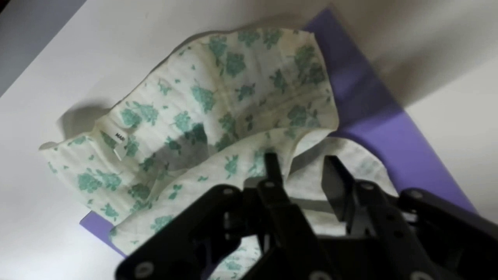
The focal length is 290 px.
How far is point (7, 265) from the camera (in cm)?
28.7
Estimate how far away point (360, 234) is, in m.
0.109
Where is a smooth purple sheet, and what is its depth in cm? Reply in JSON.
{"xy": [377, 125], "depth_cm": 18.5}
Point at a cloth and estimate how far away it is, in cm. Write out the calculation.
Position in the image: (232, 103)
Edges: (51, 170), (335, 107)
Apparent size = √((335 - 51)² + (170 - 107)²) = 291 px
Real size ≈ 18.5 cm
Distance from the camera = focal length × real size / apparent size = 290 × 18.5 / 291 = 18.4 cm
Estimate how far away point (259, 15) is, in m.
0.164
